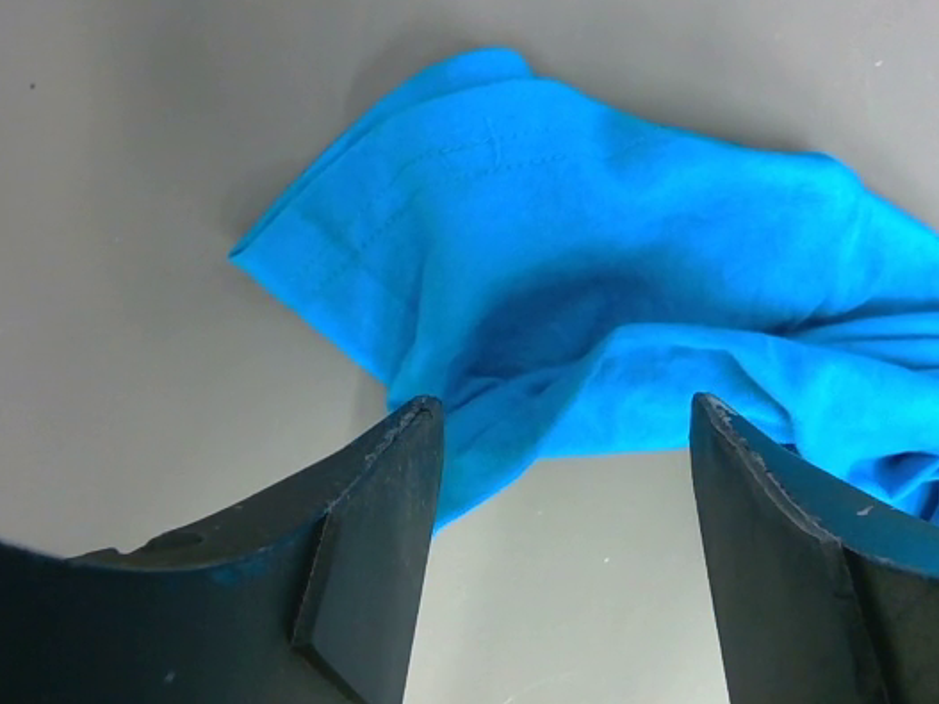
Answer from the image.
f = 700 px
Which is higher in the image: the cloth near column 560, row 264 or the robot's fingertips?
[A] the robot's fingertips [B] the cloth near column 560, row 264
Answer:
B
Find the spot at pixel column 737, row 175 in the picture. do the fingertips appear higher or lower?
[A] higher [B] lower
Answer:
B
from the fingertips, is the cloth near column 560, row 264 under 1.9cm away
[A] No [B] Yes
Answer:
A
